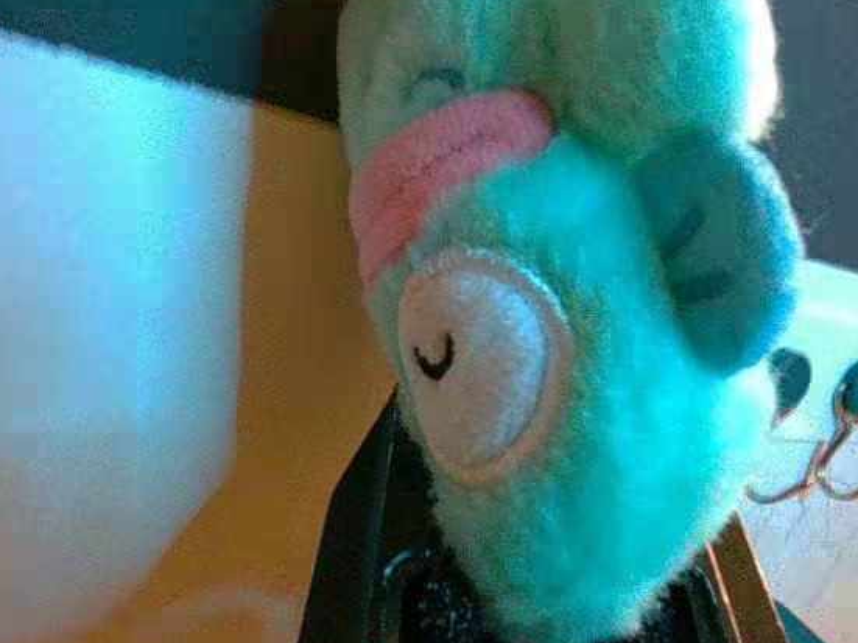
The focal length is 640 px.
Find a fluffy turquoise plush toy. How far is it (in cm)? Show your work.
Pixel: (576, 232)
Edges: (366, 298), (800, 241)
Size in the image = sqrt((800 - 366)**2 + (298 - 241)**2) = 438 px
Physical size ~ 4.1 cm
Depth = focal length * physical size / size in the image = 640 * 4.1 / 438 = 6.0 cm
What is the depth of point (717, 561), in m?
0.066
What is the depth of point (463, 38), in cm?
6.5
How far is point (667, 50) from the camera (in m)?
0.054
